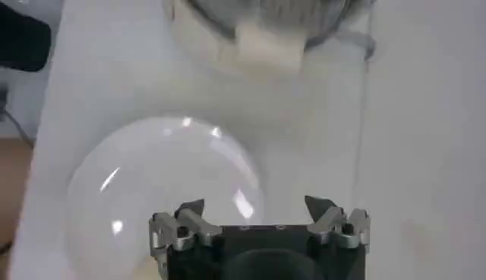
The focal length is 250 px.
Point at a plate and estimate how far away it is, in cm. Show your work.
Location: (152, 182)
Edges: (68, 224), (247, 153)
Span in the image = √((247 - 68)² + (224 - 153)²) = 193 px
True span ≈ 29.7 cm
Distance = focal length · true span / span in the image = 250 · 29.7 / 193 = 38.5 cm
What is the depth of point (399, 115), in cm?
51.8
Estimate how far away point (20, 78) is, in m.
0.773
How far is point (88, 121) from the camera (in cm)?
39.0
